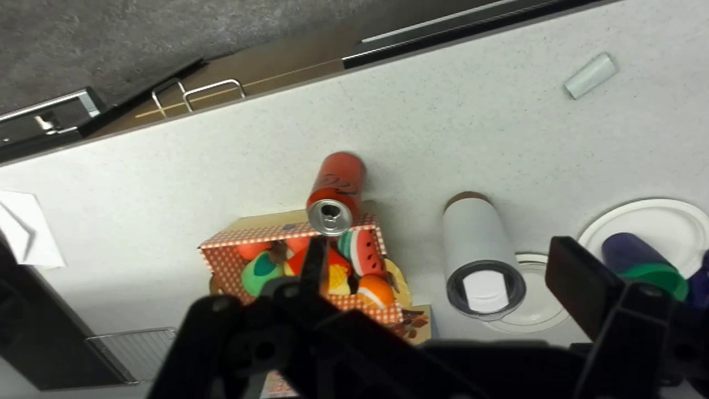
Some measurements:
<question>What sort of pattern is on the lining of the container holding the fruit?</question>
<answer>Red-and-white checks</answer>
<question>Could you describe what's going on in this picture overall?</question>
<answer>The camera looks down on a pale speckled countertop, with dark gripper parts along the bottom edge. On the counter are a drink can, a box of colourful toy-like fruit, a white cylindrical container and some white plates. Drawers or cabinets with metal handles and a dark floor show along the top.</answer>
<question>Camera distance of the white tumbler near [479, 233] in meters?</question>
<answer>0.507</answer>
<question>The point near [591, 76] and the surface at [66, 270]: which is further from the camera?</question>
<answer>surface at [66, 270]</answer>
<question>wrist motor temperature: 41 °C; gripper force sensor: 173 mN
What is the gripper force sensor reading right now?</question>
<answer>The gripper force sensor reads 173 mN.</answer>
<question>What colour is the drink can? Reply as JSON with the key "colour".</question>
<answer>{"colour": "red"}</answer>
